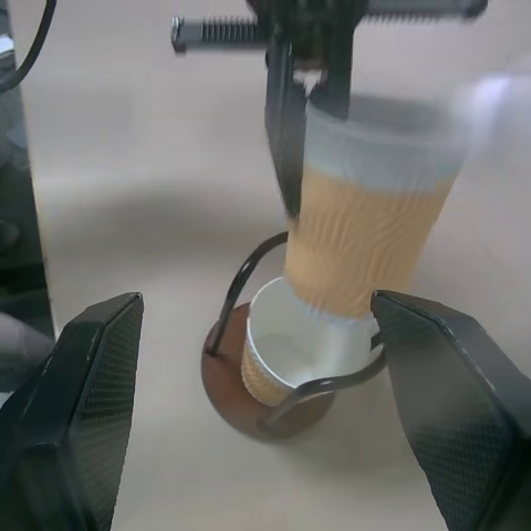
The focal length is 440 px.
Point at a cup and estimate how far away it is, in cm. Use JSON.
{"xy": [381, 170], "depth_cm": 15.7}
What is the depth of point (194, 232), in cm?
38.0
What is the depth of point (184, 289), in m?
0.35
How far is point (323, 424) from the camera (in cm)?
31.2
